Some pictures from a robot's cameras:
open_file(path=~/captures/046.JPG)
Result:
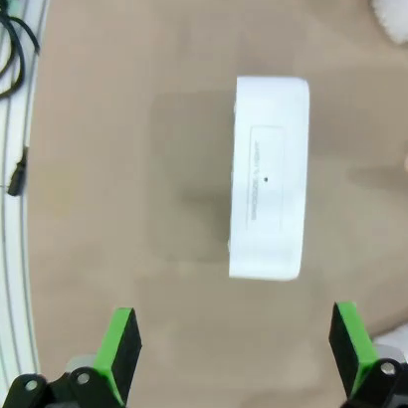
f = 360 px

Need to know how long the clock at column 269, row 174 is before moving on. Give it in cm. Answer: 13.2
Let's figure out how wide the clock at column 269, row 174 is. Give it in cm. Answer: 4.7
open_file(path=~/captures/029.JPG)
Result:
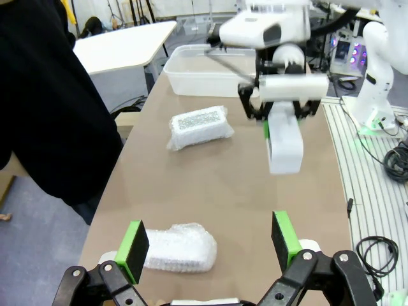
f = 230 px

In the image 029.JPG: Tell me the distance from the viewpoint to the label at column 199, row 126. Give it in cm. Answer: 58.8
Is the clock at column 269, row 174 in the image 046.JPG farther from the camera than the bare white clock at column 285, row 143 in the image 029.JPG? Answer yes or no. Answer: no
